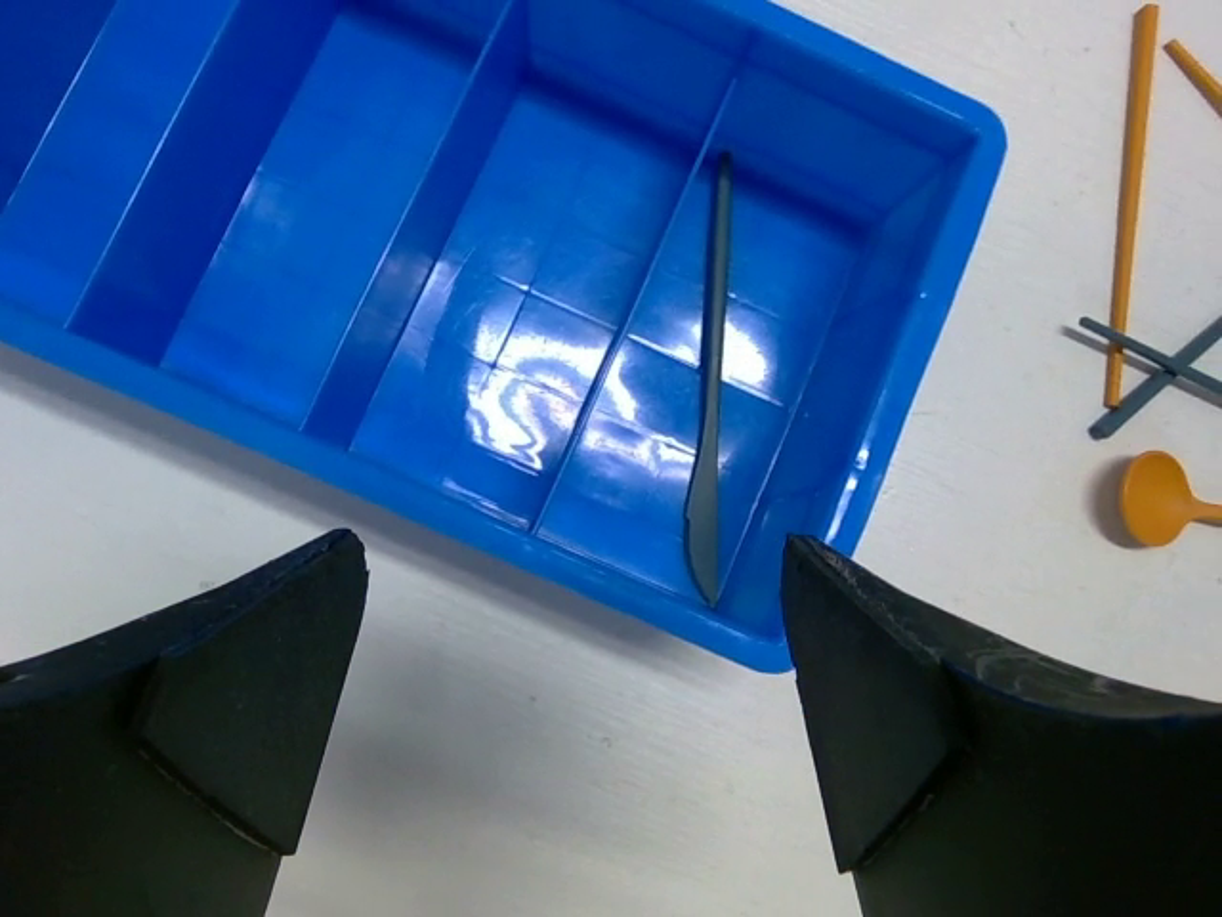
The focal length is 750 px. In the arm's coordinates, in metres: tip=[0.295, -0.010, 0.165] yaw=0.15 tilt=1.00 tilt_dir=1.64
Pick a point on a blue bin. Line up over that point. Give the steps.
Blue bin: at (249, 228)
Spot straight below the gripper: (549, 549)
Gap right in the image ≈ -0.119 m
Gap up in the image ≈ 0.128 m
Image right, in the arm's axes = (cos(yaw), sin(yaw)) = (cos(0.15), sin(0.15)) = (0.989, 0.149)
Image up, in the arm's axes = (-sin(yaw), cos(yaw)) = (-0.149, 0.989)
Move = gap right · image right + gap up · image up = -0.119 · (0.989, 0.149) + 0.128 · (-0.149, 0.989) = (-0.137, 0.109) m
New position = tip + move = (0.295, -0.010) + (-0.137, 0.109) = (0.158, 0.099) m
Distance to move = √((-0.137)² + 0.109²) = 0.175 m
Lined up already (within 0.02 m)? 0.175 ≥ 0.02, so no
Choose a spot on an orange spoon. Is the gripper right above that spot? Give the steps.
Orange spoon: at (1159, 505)
Spot straight below the gripper: (549, 549)
Gap right in the image ≈ 0.266 m
Gap up in the image ≈ 0.019 m
Image right, in the arm's axes = (cos(yaw), sin(yaw)) = (cos(0.15), sin(0.15)) = (0.989, 0.149)
Image up, in the arm's axes = (-sin(yaw), cos(yaw)) = (-0.149, 0.989)
Move = gap right · image right + gap up · image up = 0.266 · (0.989, 0.149) + 0.019 · (-0.149, 0.989) = (0.260, 0.058) m
New position = tip + move = (0.295, -0.010) + (0.260, 0.058) = (0.555, 0.048) m
Distance to move = √(0.260² + 0.058²) = 0.266 m
Lined up (within 0.02 m)? 0.266 ≥ 0.02, so no
